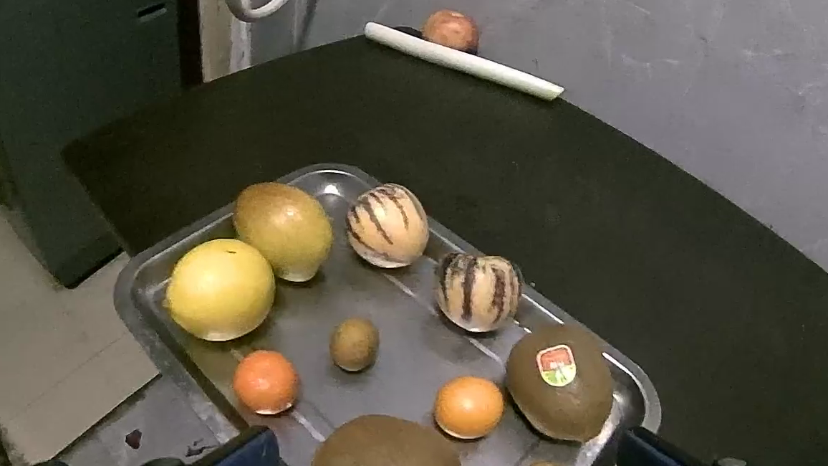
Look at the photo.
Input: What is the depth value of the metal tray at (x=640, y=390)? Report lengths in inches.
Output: 12.0
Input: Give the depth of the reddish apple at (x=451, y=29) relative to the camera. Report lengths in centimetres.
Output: 56.1
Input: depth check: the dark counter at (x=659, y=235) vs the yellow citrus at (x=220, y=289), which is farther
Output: dark counter
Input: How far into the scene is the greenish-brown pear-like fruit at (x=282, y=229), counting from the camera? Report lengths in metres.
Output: 0.293
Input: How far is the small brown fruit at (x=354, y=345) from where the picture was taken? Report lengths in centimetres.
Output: 27.8
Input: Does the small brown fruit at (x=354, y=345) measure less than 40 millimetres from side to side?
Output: yes
